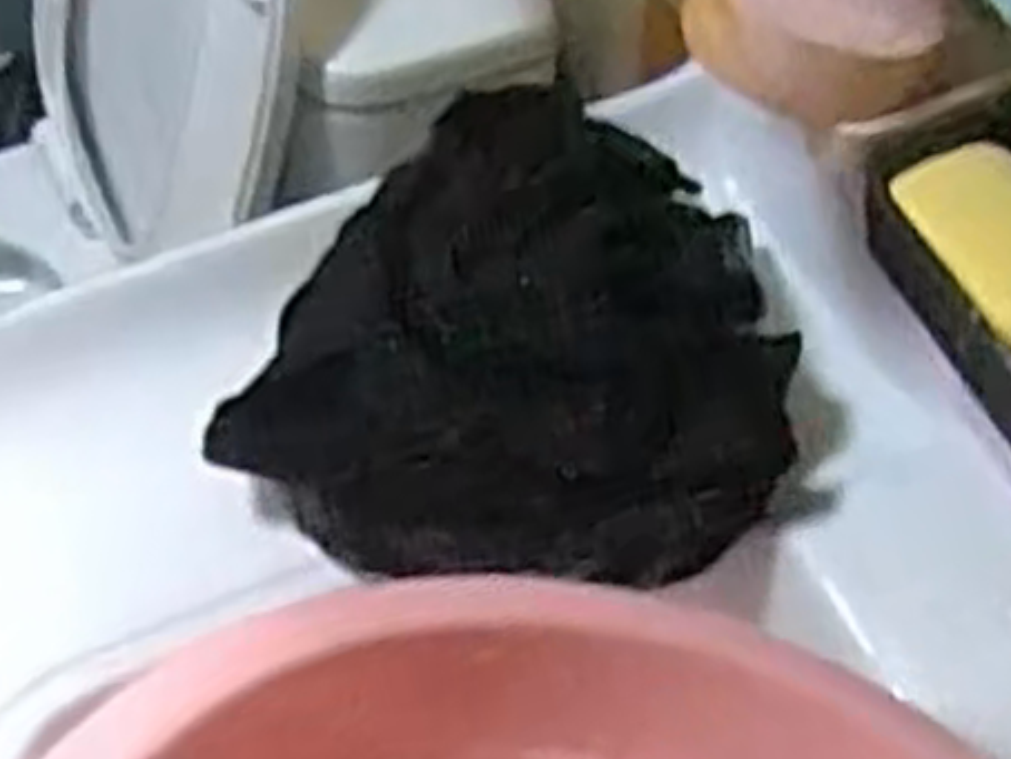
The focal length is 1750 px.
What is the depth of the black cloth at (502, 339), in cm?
66.5
